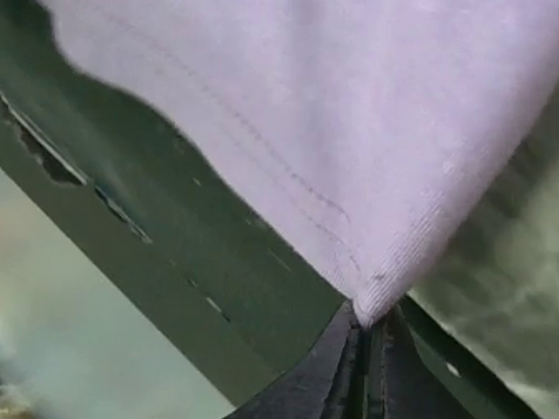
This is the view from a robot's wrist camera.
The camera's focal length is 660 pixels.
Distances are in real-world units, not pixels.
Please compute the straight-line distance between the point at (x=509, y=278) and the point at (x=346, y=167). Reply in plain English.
approx 1.6 inches
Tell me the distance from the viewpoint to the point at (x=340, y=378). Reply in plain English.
Around 3.8 inches.
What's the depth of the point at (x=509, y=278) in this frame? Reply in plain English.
Approximately 5.2 inches.
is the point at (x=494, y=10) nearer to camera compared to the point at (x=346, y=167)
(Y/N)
Y
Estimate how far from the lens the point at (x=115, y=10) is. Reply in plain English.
That's 7.0 inches.
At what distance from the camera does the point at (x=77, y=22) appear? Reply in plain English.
Looks like 7.6 inches.
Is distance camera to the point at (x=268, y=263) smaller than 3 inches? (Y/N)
N
